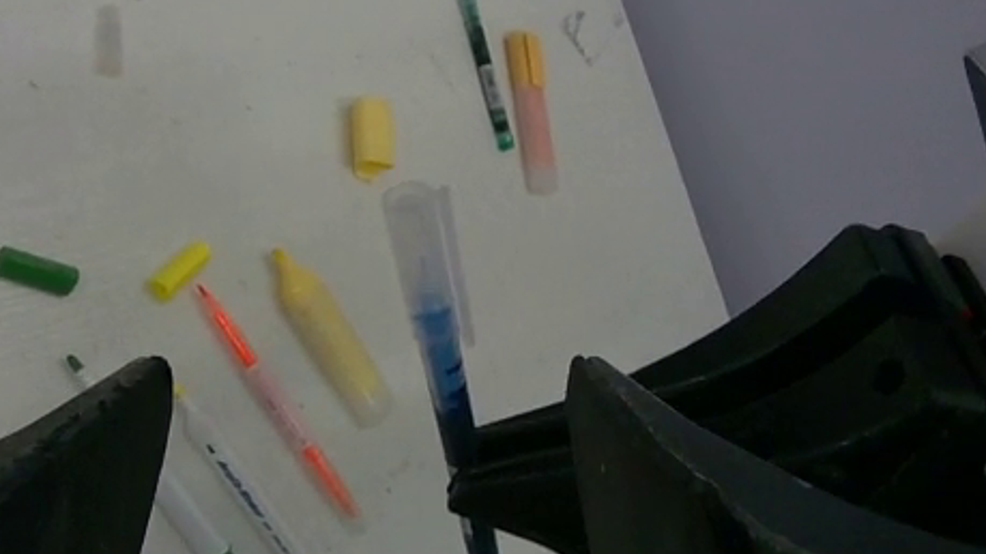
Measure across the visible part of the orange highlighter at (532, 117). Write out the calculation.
Actual size ≈ 11.7 cm
Opposite edges: (520, 30), (544, 193)
Apparent size = √((544 - 520)² + (193 - 30)²) = 165 px
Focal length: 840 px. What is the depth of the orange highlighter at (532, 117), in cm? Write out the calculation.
Distance from the camera = focal length × actual size / apparent size = 840 × 11.7 / 165 = 59.6 cm
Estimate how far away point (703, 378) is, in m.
0.206
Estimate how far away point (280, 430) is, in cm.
40.0
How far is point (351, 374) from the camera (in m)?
0.425
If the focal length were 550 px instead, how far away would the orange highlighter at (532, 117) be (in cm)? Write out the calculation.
Distance from the camera = focal length × actual size / apparent size = 550 × 11.7 / 165 = 39.0 cm
